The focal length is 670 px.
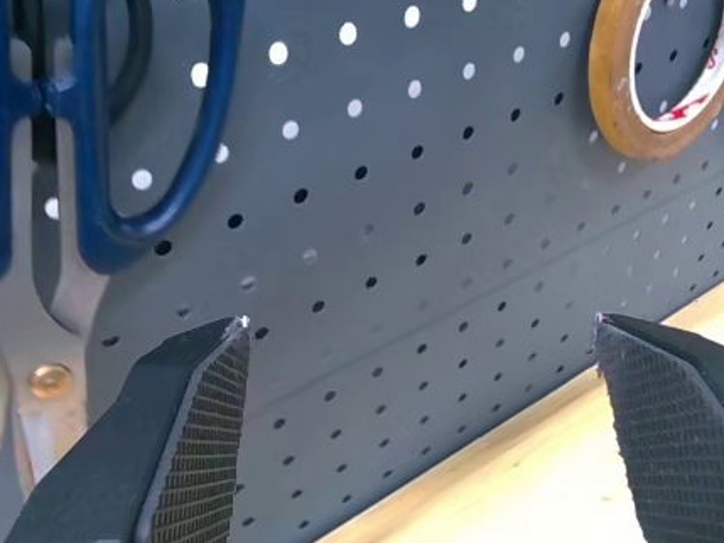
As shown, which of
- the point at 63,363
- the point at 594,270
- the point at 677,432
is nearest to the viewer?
the point at 677,432

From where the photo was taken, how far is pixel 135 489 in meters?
0.06

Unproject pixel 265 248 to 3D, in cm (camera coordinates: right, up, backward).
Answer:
(-3.1, 0.7, -21.4)

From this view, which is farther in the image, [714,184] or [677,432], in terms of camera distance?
[714,184]

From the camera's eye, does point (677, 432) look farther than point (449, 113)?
No

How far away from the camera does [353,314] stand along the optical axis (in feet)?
0.83

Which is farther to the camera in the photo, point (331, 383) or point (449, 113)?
point (331, 383)

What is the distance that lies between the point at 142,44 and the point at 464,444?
0.875ft

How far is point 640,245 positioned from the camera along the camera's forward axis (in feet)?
1.14

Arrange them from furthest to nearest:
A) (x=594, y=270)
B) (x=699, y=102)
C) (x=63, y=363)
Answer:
(x=594, y=270), (x=699, y=102), (x=63, y=363)

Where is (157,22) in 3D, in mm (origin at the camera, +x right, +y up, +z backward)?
(-48, 58, -155)

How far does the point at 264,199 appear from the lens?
0.20 metres

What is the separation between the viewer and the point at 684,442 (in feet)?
0.26

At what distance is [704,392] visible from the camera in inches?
2.97

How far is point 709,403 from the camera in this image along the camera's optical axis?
74 millimetres

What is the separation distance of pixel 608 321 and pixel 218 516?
66mm

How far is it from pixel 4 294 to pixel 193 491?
99mm

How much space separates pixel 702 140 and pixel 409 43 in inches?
7.94

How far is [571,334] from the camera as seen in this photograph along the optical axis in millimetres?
353

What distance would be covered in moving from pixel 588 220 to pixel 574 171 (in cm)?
3.5

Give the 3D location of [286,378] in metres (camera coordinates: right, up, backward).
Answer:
(-0.028, -0.040, -0.251)

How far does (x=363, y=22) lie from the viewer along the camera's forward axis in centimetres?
19.1
